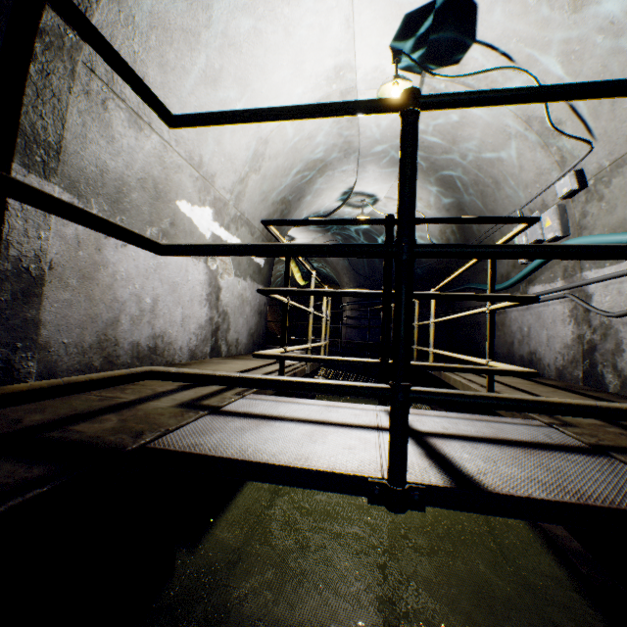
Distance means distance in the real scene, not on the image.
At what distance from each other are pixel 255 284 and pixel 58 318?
152 inches

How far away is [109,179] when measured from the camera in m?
2.57

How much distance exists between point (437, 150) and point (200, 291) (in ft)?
15.2

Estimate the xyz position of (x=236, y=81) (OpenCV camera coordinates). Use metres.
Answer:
(-0.85, -2.57, 3.47)

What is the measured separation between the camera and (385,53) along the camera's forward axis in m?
3.68

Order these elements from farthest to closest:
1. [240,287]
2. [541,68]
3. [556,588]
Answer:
[240,287], [541,68], [556,588]

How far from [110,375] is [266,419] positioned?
0.81m

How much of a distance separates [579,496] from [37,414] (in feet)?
6.87

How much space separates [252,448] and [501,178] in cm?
551

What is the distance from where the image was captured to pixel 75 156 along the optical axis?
2.28 meters

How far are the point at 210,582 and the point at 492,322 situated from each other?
2591mm

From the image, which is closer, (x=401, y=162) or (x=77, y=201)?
(x=401, y=162)

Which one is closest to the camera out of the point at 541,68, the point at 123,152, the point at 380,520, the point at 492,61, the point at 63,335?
the point at 63,335

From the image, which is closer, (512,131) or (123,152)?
(123,152)

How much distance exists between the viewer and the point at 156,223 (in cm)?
316

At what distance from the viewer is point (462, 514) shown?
258 cm

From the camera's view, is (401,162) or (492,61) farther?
(492,61)

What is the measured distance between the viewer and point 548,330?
168 inches

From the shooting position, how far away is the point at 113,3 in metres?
2.23

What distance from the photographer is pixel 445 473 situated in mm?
1053

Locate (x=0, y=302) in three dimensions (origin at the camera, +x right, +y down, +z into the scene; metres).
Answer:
(-1.69, -0.06, 1.70)

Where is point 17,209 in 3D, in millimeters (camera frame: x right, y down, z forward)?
(-1651, -581, 1746)

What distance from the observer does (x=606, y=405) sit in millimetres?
885
